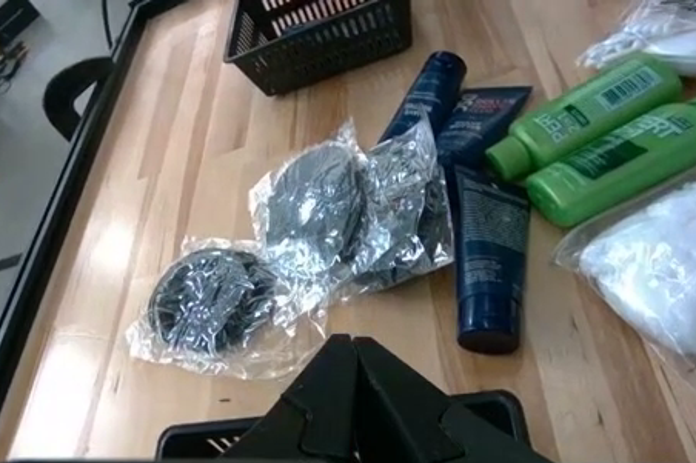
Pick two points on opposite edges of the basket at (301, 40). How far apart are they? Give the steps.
True span ~ 14.9 cm
Edges: (227, 47), (408, 47)
Span in pixels = 408 - 227 = 181 px
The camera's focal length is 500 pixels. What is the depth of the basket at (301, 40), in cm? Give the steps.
Distance = focal length * true span / span in pixels = 500 * 14.9 / 181 = 41.2 cm
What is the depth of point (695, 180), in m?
0.230
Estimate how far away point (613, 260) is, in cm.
22.1
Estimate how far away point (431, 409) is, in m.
0.071
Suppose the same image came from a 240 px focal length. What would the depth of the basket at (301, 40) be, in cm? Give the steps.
Distance = focal length * true span / span in pixels = 240 * 14.9 / 181 = 19.8 cm
